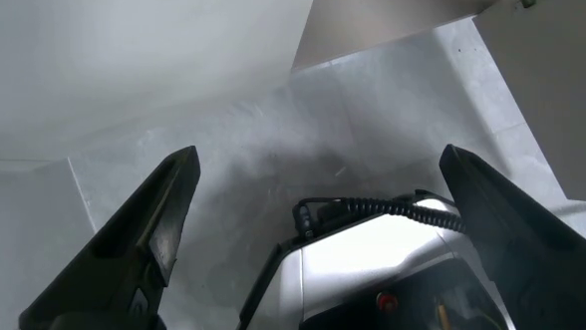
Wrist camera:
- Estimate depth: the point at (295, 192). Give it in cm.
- About 66.5 cm
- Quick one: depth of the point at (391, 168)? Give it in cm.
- About 69.3 cm
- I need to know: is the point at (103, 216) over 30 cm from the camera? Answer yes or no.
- Yes
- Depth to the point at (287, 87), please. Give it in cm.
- About 65.5 cm
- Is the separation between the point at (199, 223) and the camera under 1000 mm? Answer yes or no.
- Yes
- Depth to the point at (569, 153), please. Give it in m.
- About 0.558 m
